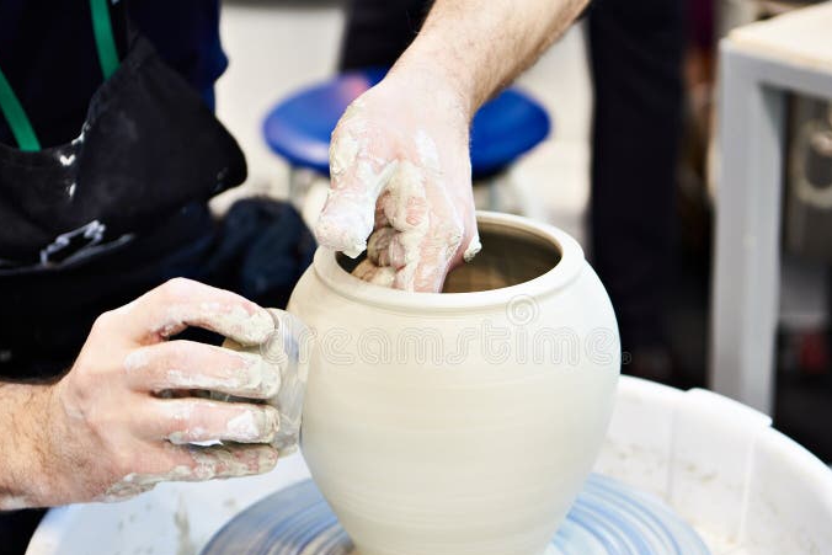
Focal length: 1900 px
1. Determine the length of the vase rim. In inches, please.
close to 5.9 inches
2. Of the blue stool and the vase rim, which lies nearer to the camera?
The vase rim is closer.
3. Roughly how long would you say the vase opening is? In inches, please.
That's around 5.5 inches.
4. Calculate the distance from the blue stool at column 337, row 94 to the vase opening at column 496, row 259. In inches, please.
That's roughly 31.6 inches.
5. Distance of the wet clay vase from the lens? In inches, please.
Around 42.7 inches.
